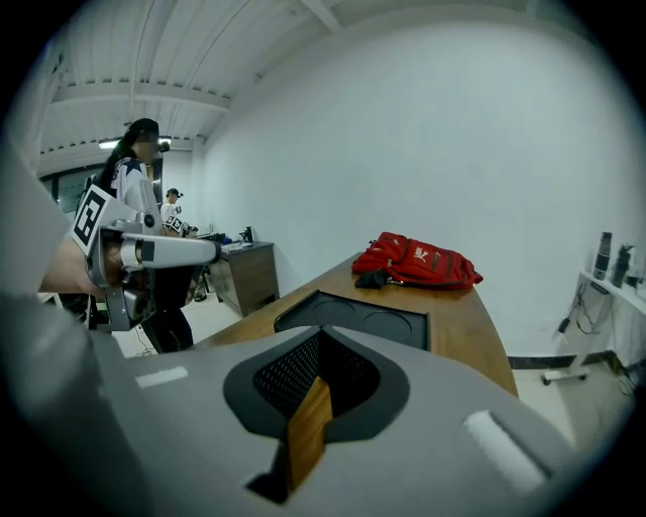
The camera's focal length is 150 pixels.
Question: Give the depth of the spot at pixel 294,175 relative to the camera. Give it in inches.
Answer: roughly 46in

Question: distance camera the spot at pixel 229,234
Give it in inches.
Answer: roughly 80in

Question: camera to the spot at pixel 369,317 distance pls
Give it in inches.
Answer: roughly 10in

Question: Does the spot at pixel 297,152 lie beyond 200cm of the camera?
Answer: no

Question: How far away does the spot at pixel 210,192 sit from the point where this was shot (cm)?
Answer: roughly 223cm

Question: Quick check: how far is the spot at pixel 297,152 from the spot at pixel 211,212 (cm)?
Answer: roughly 219cm

